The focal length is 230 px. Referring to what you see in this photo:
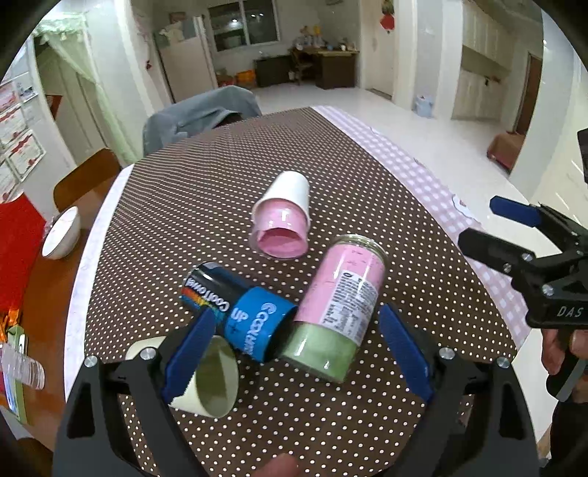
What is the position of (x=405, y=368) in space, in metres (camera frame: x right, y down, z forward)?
(0.047, 0.052, 0.077)

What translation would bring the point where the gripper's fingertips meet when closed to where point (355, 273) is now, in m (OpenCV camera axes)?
(0.053, -0.012, 0.061)

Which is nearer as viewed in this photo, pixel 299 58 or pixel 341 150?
pixel 341 150

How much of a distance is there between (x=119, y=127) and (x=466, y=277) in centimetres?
253.8

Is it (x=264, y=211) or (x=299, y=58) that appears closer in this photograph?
(x=264, y=211)

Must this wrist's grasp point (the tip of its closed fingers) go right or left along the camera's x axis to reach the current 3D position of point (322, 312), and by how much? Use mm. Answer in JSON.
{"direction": "right", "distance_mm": 23}

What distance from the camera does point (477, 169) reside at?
5.436ft

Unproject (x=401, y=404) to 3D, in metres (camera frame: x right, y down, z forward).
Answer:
(0.107, 0.159, 0.168)

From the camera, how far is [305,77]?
3.60 metres

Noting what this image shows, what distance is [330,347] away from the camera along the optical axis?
0.16 metres

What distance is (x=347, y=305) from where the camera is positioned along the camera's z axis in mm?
178

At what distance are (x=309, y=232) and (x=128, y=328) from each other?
11.72 inches

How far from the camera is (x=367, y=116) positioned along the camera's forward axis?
236.0 cm

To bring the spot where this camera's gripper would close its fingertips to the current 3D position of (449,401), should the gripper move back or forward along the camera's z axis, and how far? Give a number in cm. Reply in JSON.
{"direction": "back", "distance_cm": 8.6}

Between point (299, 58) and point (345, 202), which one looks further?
point (299, 58)

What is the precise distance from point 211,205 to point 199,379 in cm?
28.4

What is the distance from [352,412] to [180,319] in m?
0.23

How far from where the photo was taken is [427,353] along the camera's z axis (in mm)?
69

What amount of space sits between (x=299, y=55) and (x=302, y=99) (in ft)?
4.72

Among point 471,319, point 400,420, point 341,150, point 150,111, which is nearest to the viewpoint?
point 400,420

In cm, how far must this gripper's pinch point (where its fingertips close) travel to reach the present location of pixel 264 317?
6.1

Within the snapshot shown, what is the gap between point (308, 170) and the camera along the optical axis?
1.331ft

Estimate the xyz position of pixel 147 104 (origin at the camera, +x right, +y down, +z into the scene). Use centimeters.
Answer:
(-138.9, -135.1, 149.1)

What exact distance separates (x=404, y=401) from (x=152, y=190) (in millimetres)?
589

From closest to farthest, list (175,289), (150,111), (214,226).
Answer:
(175,289), (214,226), (150,111)

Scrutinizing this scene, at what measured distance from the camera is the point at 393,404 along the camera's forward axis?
0.17 metres

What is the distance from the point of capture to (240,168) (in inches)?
17.18
